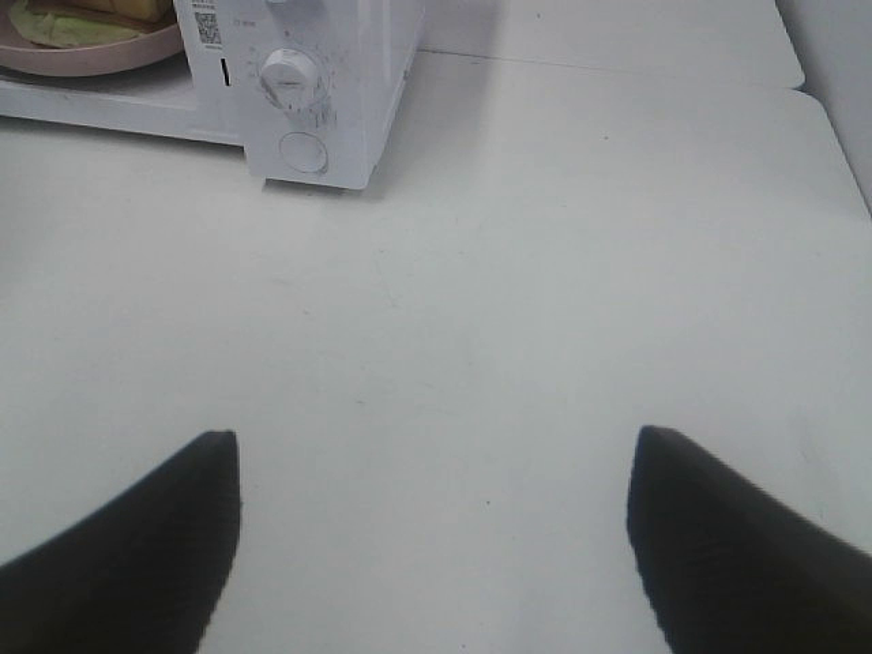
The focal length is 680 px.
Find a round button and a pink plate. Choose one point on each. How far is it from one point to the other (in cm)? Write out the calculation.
Round button: pixel (304, 153), depth ≈ 50.1 cm
Pink plate: pixel (22, 55), depth ≈ 51.4 cm
Offset across the image ≈ 22.6 cm
Depth offset = 51.4 − 50.1 = 1.3 cm
Total distance = √(offset across the image² + depth offset²) = √(22.6² + 1.3²) = 22.6 cm
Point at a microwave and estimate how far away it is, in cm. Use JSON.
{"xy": [292, 81], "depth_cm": 43.9}
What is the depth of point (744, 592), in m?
0.08
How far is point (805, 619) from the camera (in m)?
0.07
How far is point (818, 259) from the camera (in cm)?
51.5
